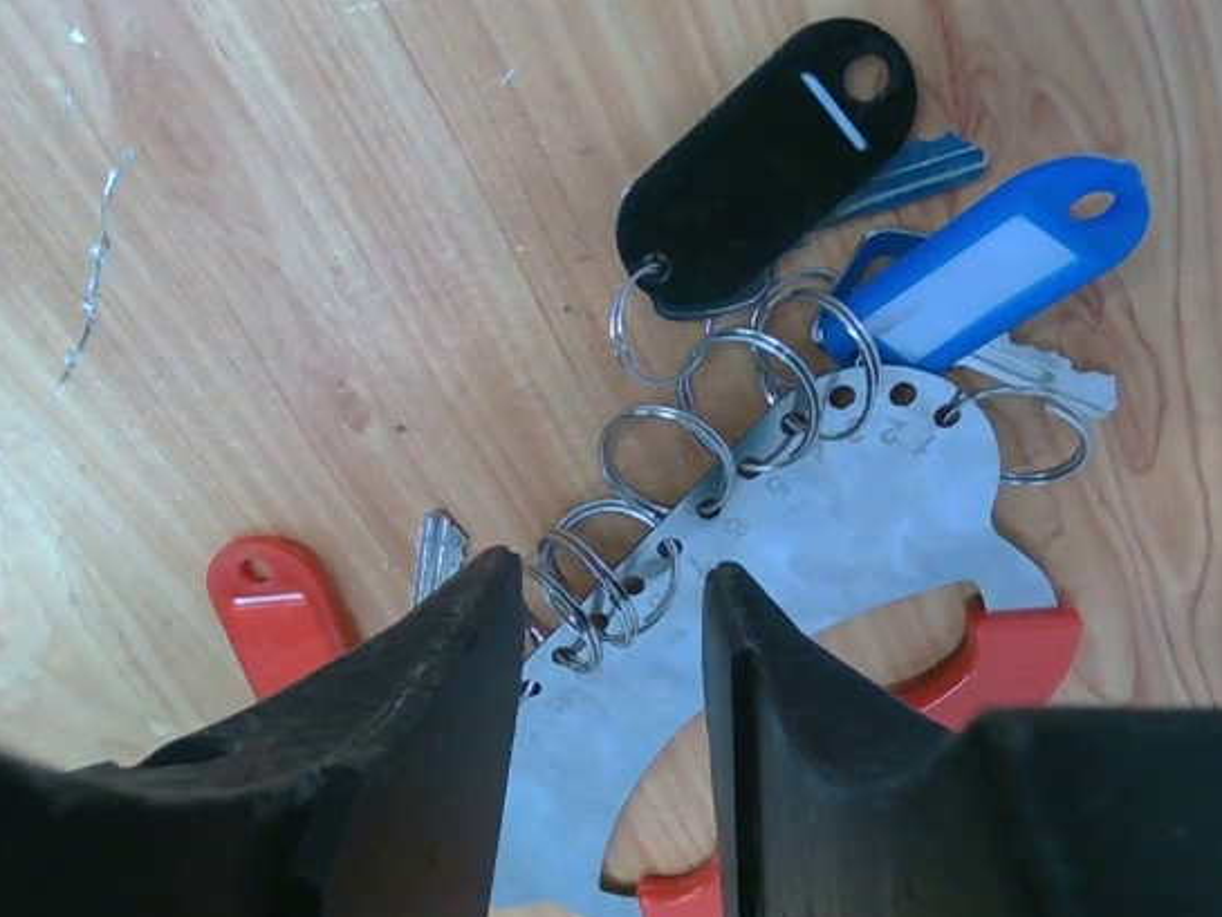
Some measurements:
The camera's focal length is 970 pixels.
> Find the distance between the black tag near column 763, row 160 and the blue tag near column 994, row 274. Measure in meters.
0.036 meters
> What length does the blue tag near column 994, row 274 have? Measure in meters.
0.041 meters
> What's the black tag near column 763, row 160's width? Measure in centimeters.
2.2 centimeters
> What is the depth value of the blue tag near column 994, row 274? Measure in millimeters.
132 millimeters
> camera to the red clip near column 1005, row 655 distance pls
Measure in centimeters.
17.6 centimeters
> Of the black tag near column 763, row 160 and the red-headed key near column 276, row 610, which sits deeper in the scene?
the red-headed key
